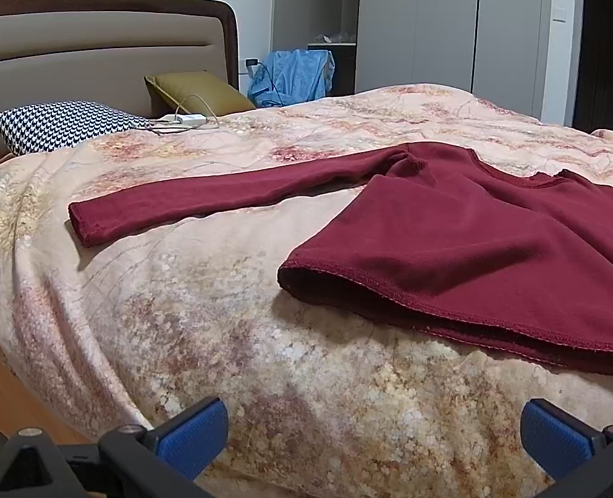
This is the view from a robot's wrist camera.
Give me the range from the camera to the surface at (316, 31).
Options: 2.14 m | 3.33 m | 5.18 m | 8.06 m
3.33 m
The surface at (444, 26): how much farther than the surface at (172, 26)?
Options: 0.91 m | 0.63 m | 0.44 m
0.91 m
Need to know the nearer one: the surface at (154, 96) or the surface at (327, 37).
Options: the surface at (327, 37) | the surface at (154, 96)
the surface at (154, 96)
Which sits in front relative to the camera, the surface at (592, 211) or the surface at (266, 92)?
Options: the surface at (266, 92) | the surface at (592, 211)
the surface at (592, 211)
